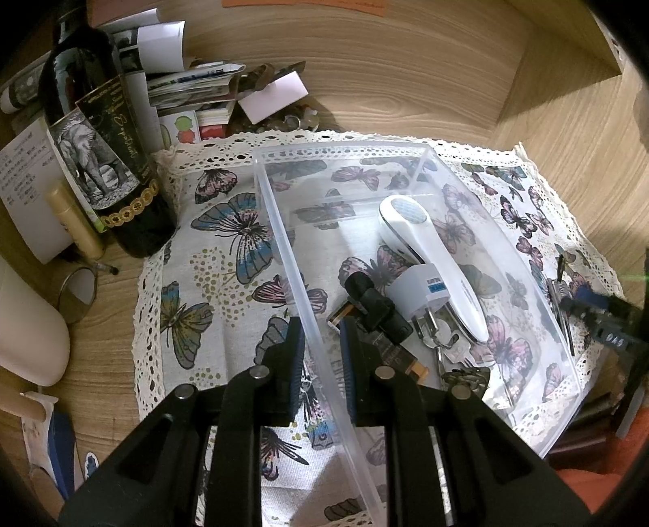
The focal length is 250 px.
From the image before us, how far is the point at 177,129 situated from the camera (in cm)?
18.2

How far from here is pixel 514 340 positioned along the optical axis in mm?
176

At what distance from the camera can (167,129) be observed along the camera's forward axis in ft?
0.578

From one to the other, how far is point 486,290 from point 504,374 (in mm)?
86

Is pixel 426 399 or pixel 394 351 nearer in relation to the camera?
pixel 426 399

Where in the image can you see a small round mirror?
(76, 288)

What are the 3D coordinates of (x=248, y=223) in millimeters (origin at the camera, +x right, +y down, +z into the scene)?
(-69, -34, 217)

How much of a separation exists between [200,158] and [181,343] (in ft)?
0.582

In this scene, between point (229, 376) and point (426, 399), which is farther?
point (229, 376)

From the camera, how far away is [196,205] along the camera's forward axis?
224 mm

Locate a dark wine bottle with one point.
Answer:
[101,162]

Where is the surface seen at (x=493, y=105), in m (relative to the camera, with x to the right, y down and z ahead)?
(0.349, -0.323, 0.347)

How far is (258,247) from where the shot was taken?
0.674 ft

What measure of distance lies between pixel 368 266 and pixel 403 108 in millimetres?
308

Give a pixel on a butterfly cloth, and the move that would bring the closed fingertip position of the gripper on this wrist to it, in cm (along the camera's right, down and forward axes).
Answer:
(218,251), offset (-9.0, -4.3, 6.9)

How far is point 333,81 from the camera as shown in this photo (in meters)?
0.285

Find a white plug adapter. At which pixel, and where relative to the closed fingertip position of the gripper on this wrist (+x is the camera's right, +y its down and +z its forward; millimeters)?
[426,292], offset (66, -15, 21)

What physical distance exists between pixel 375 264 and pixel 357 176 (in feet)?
0.261

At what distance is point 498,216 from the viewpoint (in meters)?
0.284

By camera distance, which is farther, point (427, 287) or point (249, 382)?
point (427, 287)

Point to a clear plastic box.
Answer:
[279, 243]

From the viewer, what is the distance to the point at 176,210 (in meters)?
0.220
